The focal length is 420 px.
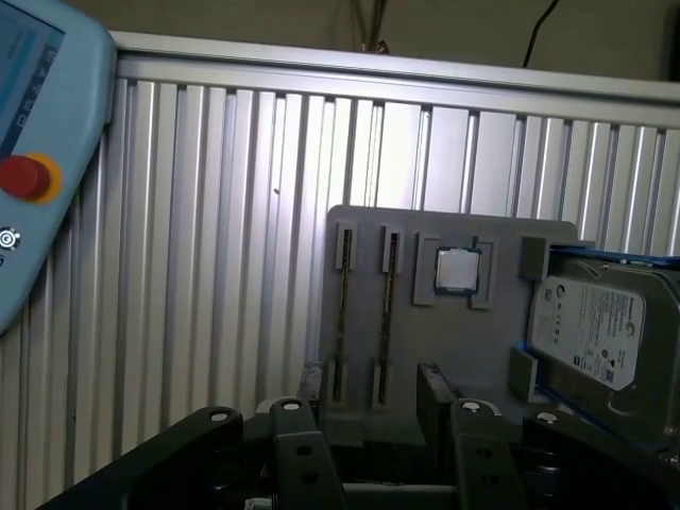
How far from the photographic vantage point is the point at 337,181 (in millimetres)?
343

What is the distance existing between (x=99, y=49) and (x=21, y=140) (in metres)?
0.088

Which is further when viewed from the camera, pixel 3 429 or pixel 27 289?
pixel 3 429

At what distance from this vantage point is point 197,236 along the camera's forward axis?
344 millimetres

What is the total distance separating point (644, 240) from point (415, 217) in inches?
7.82

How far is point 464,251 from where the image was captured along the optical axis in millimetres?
332

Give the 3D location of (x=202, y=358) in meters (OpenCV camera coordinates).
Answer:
(-0.117, 0.083, 0.353)

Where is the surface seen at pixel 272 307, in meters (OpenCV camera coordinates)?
(-0.057, 0.040, 0.350)

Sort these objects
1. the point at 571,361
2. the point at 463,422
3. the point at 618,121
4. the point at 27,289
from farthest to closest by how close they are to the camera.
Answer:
the point at 618,121, the point at 27,289, the point at 571,361, the point at 463,422

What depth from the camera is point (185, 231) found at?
0.344 metres

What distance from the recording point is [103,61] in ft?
0.998

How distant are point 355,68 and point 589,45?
32.11 inches

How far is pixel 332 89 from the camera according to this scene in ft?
1.103

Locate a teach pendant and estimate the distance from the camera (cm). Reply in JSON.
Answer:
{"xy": [37, 158], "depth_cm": 30.5}

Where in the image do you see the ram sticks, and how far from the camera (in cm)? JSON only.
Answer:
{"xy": [344, 316], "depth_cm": 34.2}

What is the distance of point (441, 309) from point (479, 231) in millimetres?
71

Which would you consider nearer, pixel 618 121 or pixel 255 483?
pixel 255 483

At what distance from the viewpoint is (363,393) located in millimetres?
350

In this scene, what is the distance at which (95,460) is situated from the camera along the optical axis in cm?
35.9
